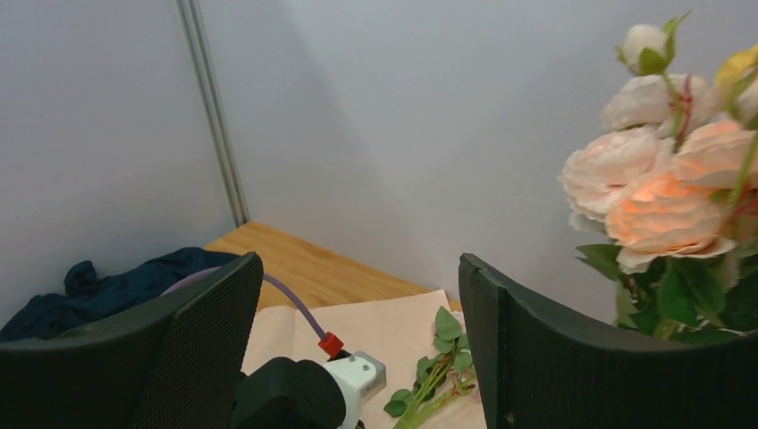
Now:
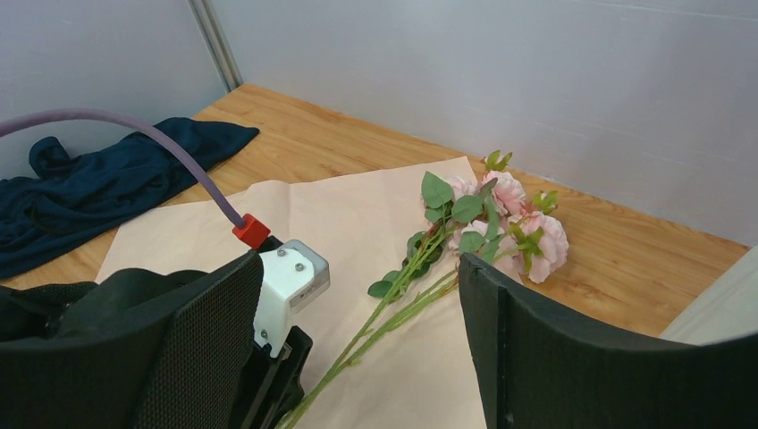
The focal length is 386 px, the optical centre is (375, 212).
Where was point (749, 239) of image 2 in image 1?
hidden
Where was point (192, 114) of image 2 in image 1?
[204, 245]
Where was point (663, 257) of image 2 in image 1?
hidden
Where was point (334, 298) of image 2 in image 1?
hidden
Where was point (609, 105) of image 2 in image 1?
[531, 260]
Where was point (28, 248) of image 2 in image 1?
hidden
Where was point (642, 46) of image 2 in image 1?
[545, 223]
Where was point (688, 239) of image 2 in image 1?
hidden
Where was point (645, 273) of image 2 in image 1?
hidden
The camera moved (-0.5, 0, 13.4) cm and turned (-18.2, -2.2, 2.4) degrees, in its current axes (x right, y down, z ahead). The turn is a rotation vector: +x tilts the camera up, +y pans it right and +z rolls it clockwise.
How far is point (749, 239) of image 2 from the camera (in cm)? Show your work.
Same point in image 1: hidden, so can't triangulate
Estimated depth ≈ 43.1 cm
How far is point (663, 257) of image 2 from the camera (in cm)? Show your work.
Same point in image 1: hidden, so can't triangulate
Estimated depth ≈ 43.7 cm
